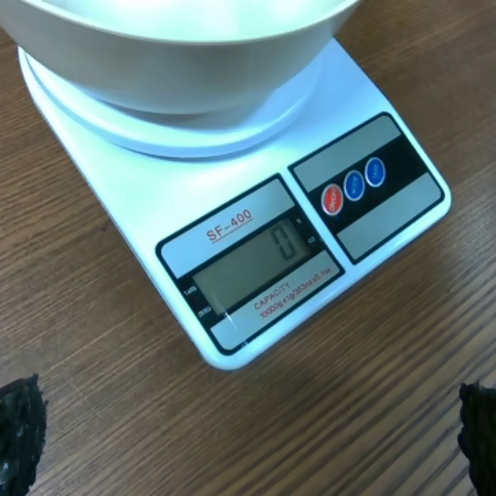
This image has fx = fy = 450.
- the scale at [233, 236] forward offset from fingertips along the gripper's pointing direction: 10.8cm
- left-right and up-down from the gripper axis to the bowl at [166, 55]: left by 2.7cm, up by 6.6cm
- side offset from the jaws to the scale at [233, 236]: left by 1.2cm
- the bowl at [166, 55] forward separation from fingertips along the gripper's pointing direction: 7.0cm
